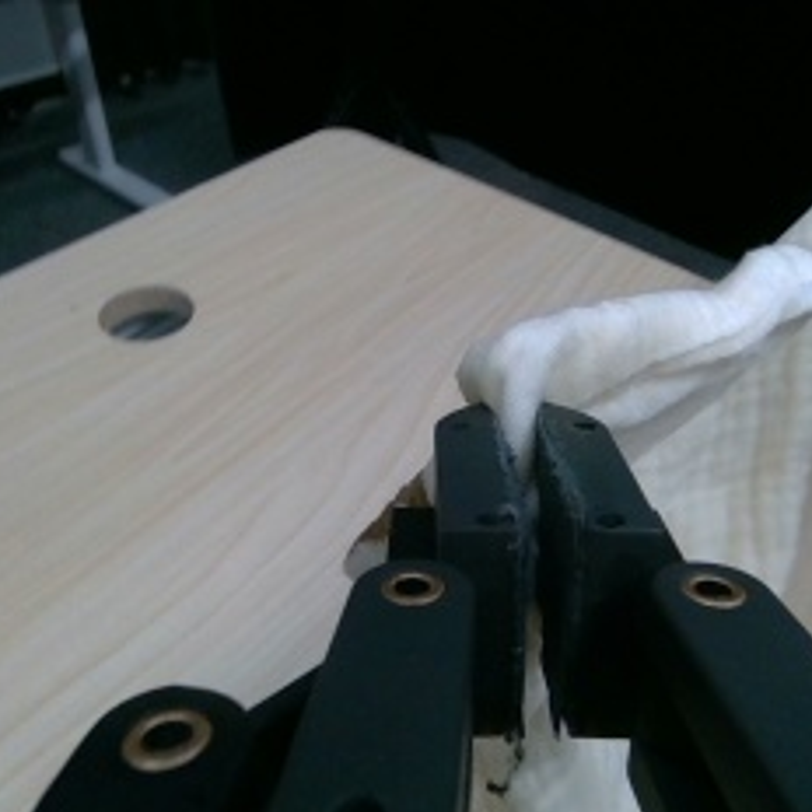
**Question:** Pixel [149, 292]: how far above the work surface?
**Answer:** It's 0.0in up.

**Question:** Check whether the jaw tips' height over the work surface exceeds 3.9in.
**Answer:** yes

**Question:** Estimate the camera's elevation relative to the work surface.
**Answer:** The camera is at 10.5in.

